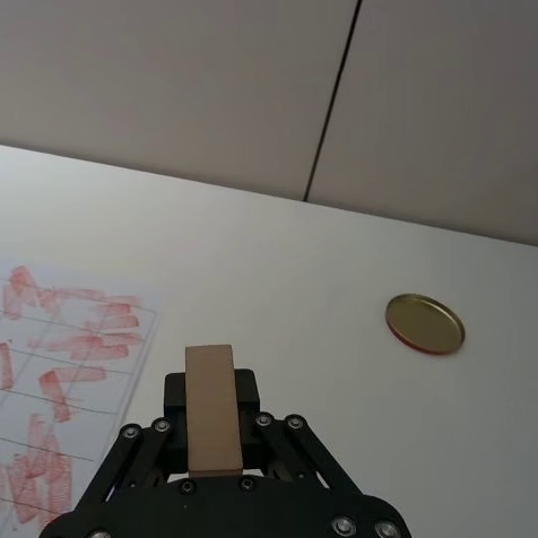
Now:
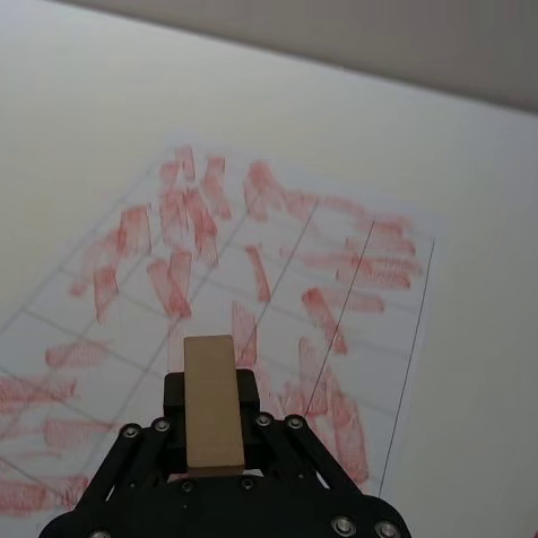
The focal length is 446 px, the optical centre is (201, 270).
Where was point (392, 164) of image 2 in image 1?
[136, 251]
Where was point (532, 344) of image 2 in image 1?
hidden
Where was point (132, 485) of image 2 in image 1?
on the gripper
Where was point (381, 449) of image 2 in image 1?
hidden
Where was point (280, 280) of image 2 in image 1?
[23, 368]
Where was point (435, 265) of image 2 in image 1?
[155, 332]
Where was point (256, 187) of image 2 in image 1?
[14, 289]
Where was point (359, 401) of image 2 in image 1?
[75, 457]
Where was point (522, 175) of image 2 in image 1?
[237, 246]
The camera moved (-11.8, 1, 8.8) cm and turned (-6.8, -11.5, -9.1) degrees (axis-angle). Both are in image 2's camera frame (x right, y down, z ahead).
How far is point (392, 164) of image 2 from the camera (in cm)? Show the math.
In image 1: (136, 251)
Lens distortion: small
Without the rotation = (136, 251) rotated by (6.8, 11.5, 9.1) degrees = (234, 195)
Disparity in x = 234 − 392 = -158 px
Pixels from centre = 234 − 201 = 33 px
Depth = (focal length × move right − pixels from centre × move ahead) / disparity = (446 × (-11.8) − 33 × 8.8) / (-158) = (-5262.8 − 290.4) / (-158) = -5553.2 / (-158) = 35.1 cm
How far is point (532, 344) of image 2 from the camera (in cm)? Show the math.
In image 1: hidden, so can't triangulate
Depth by eye ≈ 25.0 cm
